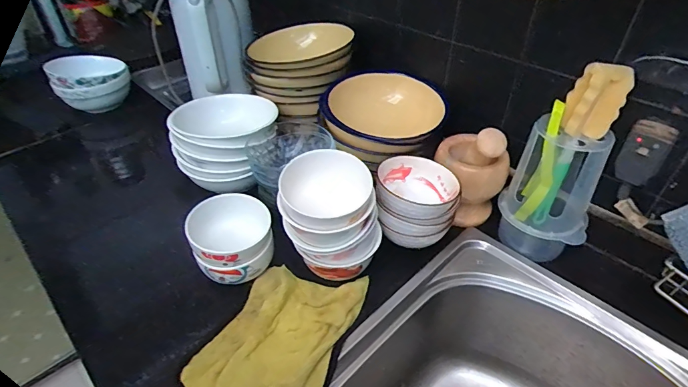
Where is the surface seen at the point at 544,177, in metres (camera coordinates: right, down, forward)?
(0.248, -0.020, 0.505)

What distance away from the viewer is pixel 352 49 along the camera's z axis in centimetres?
69.6

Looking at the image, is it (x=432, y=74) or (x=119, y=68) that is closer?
(x=432, y=74)

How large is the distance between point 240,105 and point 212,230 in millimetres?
240

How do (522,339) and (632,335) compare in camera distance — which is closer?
(632,335)

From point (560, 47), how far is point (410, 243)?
31.8 cm

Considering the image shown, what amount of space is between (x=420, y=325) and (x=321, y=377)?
171 mm

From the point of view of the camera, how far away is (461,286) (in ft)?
1.807

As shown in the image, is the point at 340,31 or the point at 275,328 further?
the point at 340,31

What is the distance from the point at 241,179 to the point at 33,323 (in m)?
0.768

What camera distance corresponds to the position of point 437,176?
0.570 m

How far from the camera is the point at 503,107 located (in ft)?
1.962

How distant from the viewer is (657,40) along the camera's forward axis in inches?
17.44

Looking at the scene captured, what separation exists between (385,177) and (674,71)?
1.130 feet

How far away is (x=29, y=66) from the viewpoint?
901 millimetres

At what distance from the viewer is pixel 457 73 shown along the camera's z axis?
639mm

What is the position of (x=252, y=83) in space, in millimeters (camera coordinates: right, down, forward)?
(-158, -188, 700)

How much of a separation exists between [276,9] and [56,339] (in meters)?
0.980

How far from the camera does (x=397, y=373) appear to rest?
1.875ft

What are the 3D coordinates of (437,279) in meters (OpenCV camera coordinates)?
(0.126, 0.116, 0.549)

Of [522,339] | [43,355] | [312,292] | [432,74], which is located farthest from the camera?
[43,355]

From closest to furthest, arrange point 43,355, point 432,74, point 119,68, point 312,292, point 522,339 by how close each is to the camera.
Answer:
point 312,292
point 522,339
point 432,74
point 119,68
point 43,355

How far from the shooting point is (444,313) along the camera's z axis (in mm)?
560
